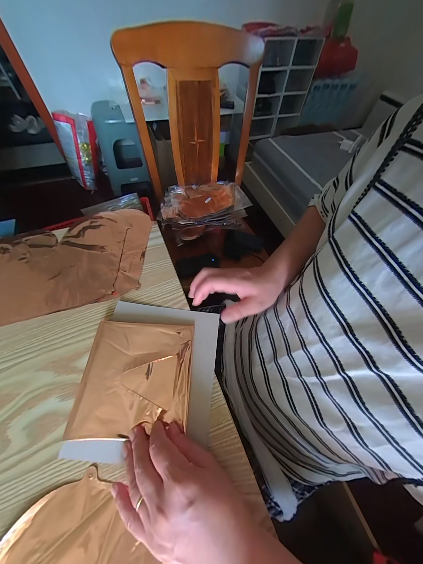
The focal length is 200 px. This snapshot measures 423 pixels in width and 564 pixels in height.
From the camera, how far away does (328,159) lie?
1.442 metres

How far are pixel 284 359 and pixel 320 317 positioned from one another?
94 mm

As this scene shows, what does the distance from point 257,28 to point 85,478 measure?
3.013m

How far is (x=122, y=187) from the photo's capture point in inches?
66.46

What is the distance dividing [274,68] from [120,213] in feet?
7.959

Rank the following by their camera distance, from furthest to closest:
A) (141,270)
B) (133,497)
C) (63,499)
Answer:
1. (141,270)
2. (63,499)
3. (133,497)

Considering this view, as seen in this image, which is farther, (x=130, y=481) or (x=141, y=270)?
(x=141, y=270)

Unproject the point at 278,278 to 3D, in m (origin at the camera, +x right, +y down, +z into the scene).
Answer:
(0.102, -0.005, 0.299)

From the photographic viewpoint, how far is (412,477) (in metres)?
0.162

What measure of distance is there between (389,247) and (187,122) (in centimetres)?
84.4

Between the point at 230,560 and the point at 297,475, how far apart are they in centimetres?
27.1

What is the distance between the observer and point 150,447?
19.7 cm

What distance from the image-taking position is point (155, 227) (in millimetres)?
414

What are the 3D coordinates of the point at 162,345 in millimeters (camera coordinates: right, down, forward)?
(-70, 91, 282)

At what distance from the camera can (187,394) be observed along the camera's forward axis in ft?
0.844

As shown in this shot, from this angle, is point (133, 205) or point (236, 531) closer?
point (236, 531)

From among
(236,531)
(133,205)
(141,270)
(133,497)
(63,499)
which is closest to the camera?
(236,531)

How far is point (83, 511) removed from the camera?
8.01 inches

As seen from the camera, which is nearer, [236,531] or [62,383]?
[236,531]

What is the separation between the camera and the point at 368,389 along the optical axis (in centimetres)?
17.8

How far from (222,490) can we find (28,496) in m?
0.208

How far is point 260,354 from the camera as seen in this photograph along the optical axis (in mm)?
333

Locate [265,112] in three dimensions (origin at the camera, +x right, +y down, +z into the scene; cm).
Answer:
(53.4, -168.0, 195.0)
